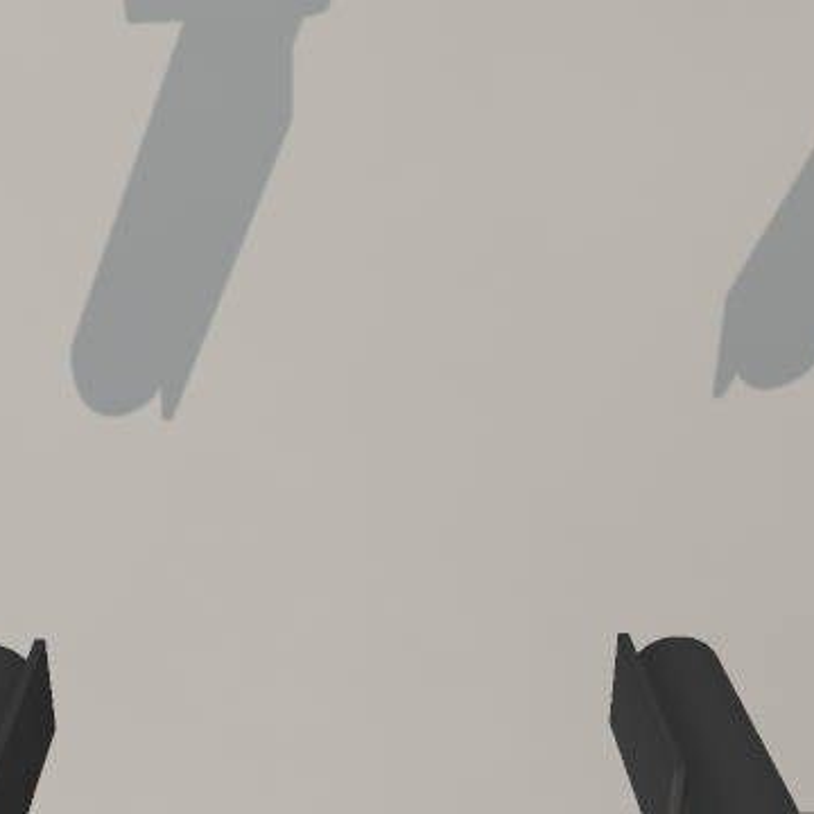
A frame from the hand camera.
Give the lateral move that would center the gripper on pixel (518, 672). Right by 2.6 centimeters.
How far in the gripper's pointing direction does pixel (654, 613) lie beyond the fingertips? 2.2 centimeters.
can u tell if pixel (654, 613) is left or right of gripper Right.
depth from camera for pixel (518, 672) 16.4 centimeters.
